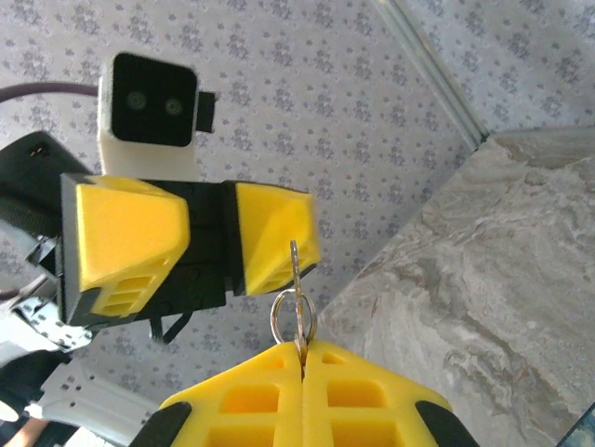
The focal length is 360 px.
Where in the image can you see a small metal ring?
(274, 319)

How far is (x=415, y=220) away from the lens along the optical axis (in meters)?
0.75

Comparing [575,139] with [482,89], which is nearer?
[575,139]

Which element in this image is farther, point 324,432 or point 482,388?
point 482,388

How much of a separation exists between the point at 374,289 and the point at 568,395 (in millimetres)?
353

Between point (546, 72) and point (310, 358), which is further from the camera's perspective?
point (546, 72)

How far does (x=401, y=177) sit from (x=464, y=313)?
1.262 feet

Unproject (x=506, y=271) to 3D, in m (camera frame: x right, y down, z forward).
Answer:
(0.287, 0.067, 0.500)

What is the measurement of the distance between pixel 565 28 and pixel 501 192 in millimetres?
250

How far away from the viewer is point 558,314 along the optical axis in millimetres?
409

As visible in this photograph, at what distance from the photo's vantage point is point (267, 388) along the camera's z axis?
0.07m

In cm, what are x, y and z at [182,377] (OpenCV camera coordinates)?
(-24.5, 32.4, 75.8)

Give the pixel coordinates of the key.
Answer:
[295,270]

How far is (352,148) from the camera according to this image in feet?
2.52

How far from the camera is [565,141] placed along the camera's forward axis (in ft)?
1.97

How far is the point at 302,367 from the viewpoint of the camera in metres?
0.08

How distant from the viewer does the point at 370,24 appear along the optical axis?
2.386 feet

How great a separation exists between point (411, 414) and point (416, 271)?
1.979 ft

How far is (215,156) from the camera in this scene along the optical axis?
2.280 feet
